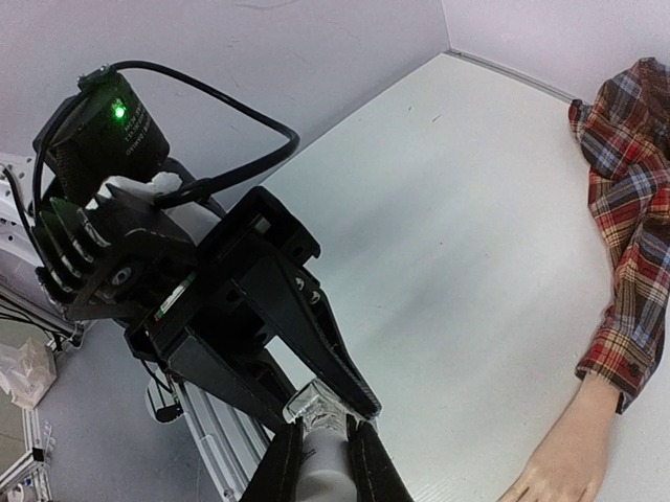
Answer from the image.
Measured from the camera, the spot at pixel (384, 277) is 46.6cm away.
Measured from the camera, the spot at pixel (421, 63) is 71.2cm away.
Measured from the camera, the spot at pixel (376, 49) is 63.5cm away.
